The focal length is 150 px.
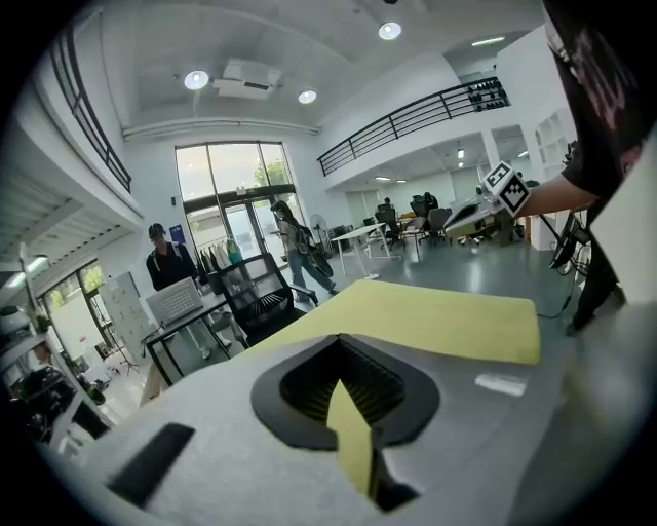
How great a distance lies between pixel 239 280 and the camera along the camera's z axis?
1.063 meters

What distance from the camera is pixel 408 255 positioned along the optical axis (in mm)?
3047

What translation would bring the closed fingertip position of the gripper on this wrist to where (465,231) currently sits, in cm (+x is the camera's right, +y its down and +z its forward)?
(26.4, -11.2, 15.2)

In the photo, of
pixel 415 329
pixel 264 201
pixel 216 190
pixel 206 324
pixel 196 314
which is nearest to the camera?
pixel 415 329

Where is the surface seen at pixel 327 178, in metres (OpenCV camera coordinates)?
(-0.218, -3.088, 5.444)

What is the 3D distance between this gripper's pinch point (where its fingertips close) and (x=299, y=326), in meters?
0.489

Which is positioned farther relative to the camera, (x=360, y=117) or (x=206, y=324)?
(x=360, y=117)

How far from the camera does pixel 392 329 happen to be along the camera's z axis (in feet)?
1.352

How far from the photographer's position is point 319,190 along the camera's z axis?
5.513 metres

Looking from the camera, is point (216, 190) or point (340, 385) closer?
point (340, 385)

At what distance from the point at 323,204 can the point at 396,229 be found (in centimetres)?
314.5

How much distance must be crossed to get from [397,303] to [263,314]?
994 millimetres

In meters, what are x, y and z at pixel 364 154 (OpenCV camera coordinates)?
(0.961, -3.268, 4.216)

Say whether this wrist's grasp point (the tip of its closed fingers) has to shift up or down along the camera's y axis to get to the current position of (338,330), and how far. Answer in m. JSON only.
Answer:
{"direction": "down", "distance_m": 0.171}

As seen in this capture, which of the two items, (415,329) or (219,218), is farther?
(219,218)

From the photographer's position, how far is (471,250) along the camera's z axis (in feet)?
7.589

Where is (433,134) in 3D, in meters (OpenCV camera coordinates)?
(2.479, -3.137, 2.813)

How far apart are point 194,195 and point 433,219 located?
217.54 inches

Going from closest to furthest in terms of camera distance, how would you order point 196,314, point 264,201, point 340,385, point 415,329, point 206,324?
point 340,385 < point 415,329 < point 196,314 < point 206,324 < point 264,201

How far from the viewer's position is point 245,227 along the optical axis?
12.923ft

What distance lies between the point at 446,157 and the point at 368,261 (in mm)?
4648

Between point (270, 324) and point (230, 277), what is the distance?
0.464 meters

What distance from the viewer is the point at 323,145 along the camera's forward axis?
197.41 inches

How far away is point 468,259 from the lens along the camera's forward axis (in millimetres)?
2093

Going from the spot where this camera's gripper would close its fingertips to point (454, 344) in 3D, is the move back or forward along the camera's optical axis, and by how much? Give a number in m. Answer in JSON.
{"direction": "forward", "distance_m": 0.181}

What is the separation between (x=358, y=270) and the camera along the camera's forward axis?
118.42 inches

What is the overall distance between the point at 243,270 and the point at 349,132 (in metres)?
5.381
